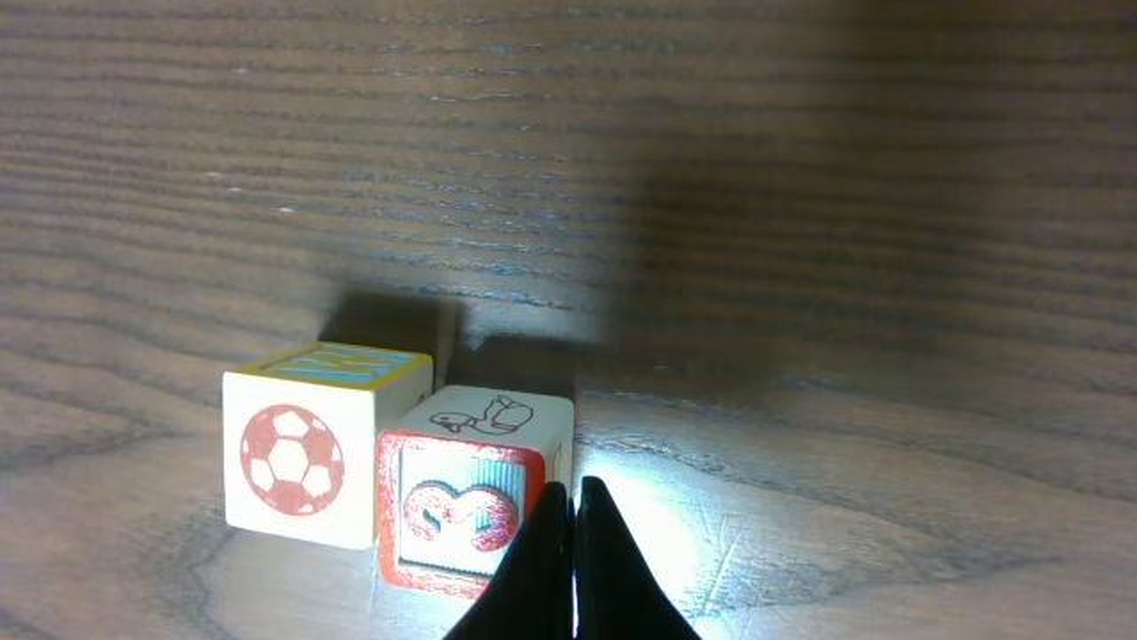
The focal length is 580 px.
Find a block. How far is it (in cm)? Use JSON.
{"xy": [313, 399], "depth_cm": 10.2}
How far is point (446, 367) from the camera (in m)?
0.128
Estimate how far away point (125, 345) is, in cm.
14.2
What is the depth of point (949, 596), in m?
0.116
